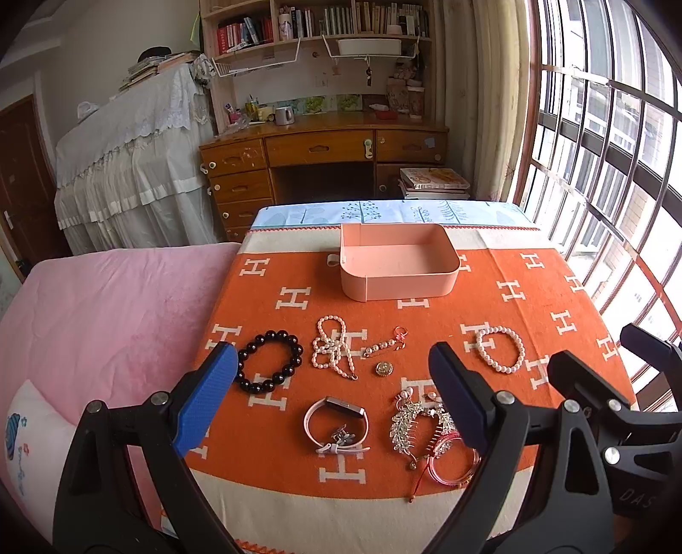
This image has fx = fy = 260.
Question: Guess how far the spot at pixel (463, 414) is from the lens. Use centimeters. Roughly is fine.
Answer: That's 7 centimeters.

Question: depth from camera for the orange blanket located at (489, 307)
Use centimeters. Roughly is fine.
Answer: 34 centimeters or so.

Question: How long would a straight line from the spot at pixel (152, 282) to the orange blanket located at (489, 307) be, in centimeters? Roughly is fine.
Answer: Close to 81 centimeters.

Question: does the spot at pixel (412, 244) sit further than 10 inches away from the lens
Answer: yes

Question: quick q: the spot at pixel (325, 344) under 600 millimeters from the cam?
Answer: yes

